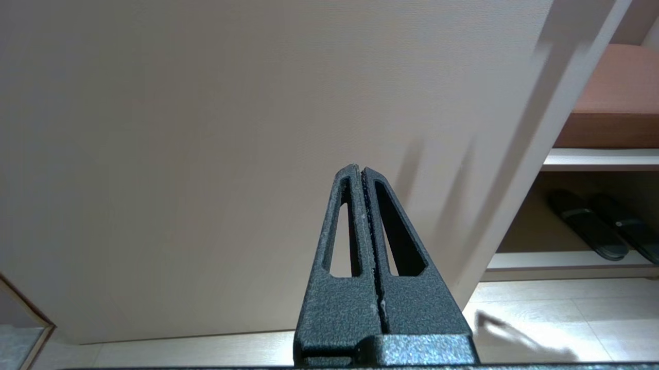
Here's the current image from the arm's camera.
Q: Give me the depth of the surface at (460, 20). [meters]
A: 0.398
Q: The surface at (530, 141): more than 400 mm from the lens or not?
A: Yes.
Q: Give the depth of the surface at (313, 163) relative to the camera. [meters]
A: 0.513
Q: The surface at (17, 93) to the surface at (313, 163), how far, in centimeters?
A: 38.4
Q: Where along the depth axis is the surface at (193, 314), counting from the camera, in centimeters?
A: 75.7
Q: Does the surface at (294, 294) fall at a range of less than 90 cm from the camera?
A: Yes.
